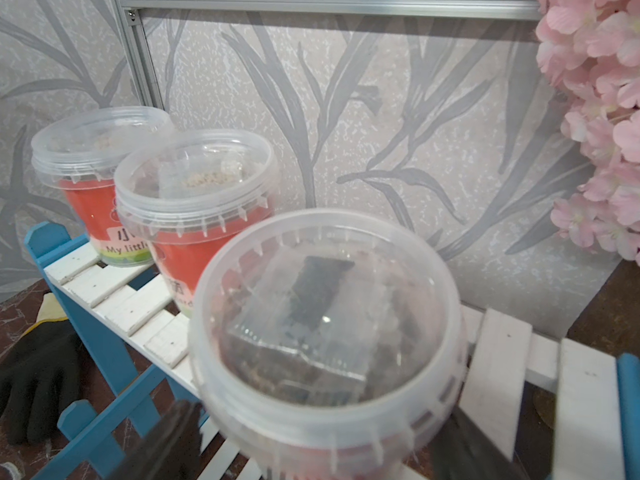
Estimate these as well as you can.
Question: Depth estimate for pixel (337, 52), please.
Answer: 47.5 centimetres

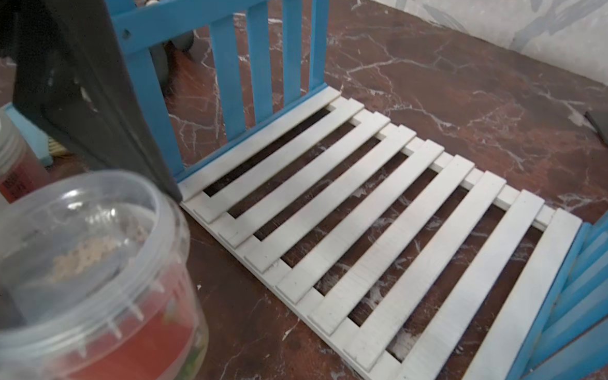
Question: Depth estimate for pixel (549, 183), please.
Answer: 34.0 centimetres

